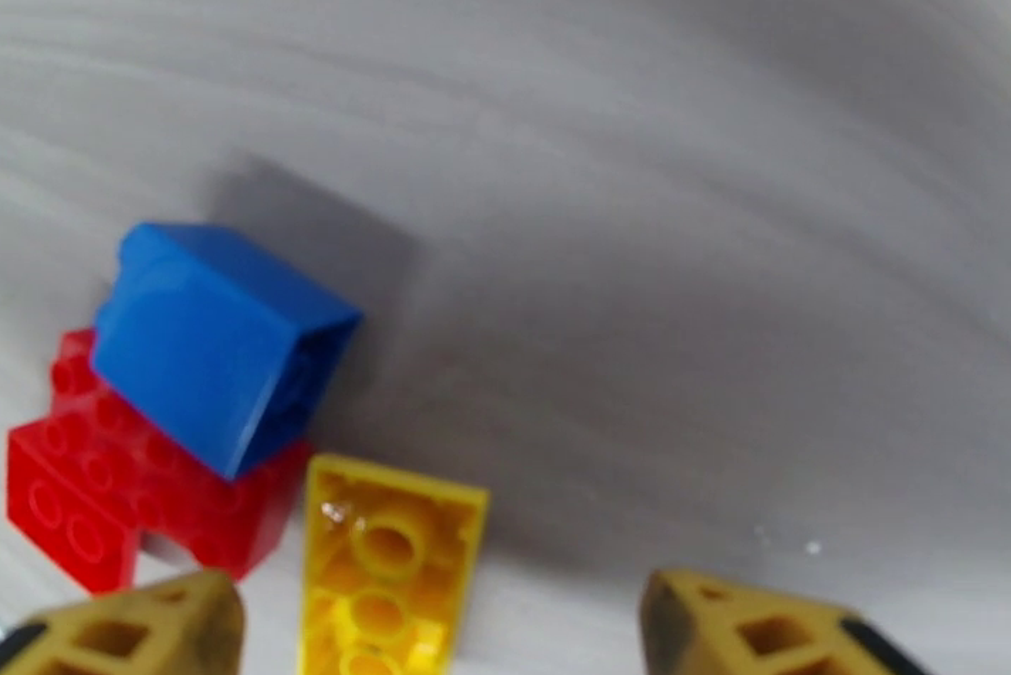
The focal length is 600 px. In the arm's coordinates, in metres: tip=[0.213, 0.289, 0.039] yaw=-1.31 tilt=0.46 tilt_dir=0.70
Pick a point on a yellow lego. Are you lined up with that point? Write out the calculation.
Yellow lego: pixel (391, 533)
Spot straight below the gripper: (471, 577)
Gap right in the image ≈ -0.016 m
Gap up in the image ≈ 0.007 m
Image right, in the arm's axes = (cos(yaw), sin(yaw)) = (cos(-1.31), sin(-1.31)) = (0.258, -0.966)
Image up, in the arm's axes = (-sin(yaw), cos(yaw)) = (0.966, 0.258)
Move = gap right * image right + gap up * image up = -0.016 * (0.258, -0.966) + 0.007 * (0.966, 0.258) = (0.003, 0.017) m
Goal = tip + move = (0.213, 0.289) + (0.003, 0.017) = (0.216, 0.306) m
Length of the move = sqrt(0.003^2 + 0.017^2) = 0.017 m
Lined up (within 0.02 m)? 0.017 < 0.02, so yes
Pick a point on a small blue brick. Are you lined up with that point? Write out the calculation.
Small blue brick: pixel (222, 344)
Spot straight below the gripper: (471, 577)
Gap right in the image ≈ -0.039 m
Gap up in the image ≈ 0.045 m
Image right, in the arm's axes = (cos(yaw), sin(yaw)) = (cos(-1.31), sin(-1.31)) = (0.258, -0.966)
Image up, in the arm's axes = (-sin(yaw), cos(yaw)) = (0.966, 0.258)
Move = gap right * image right + gap up * image up = -0.039 * (0.258, -0.966) + 0.045 * (0.966, 0.258) = (0.033, 0.049) m
Goal = tip + move = (0.213, 0.289) + (0.033, 0.049) = (0.246, 0.338) m
Length of the move = sqrt(0.033^2 + 0.049^2) = 0.059 m
Lined up (within 0.02 m)? 0.059 >= 0.02, so no
